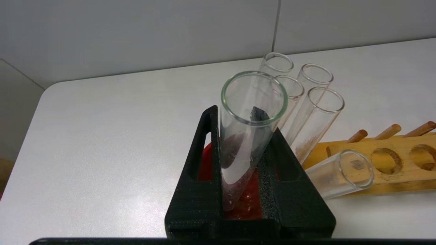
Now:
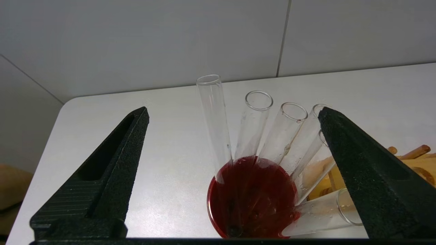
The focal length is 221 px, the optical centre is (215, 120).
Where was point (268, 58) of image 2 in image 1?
[262, 35]
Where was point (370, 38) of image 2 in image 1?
[371, 11]
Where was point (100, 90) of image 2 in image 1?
[84, 74]
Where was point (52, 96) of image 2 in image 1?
[33, 82]
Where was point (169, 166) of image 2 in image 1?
[158, 152]
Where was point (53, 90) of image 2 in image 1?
[32, 75]
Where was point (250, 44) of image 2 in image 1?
[243, 19]
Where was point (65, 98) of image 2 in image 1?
[46, 83]
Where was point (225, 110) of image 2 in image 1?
[217, 92]
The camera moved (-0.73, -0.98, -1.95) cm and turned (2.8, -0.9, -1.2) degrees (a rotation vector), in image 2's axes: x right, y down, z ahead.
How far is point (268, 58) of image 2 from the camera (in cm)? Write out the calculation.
Same point in image 1: (262, 35)
Lens distortion: small
Corrected for the turn = (262, 35) rotated by (-2.8, 0.9, 1.2) degrees = (266, 48)
Parallax in y = 48 - 58 = -10 px
Pixels from centre = 48 - 120 = -72 px
Depth = (focal length × move down - pixels from centre × move ahead) / parallax = (221 × (-0.98) - (-72) × (-1.95)) / (-10) = (-216.58 - 140.4) / (-10) = -356.98 / (-10) = 35.7 cm
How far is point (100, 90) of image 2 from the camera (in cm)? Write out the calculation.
Same point in image 1: (84, 74)
Lens distortion: small
Corrected for the turn = (84, 74) rotated by (-2.8, 0.9, 1.2) degrees = (91, 83)
Parallax in x = 91 - 100 = -9 px, too small to triangulate
Estimated depth ≈ 40.6 cm
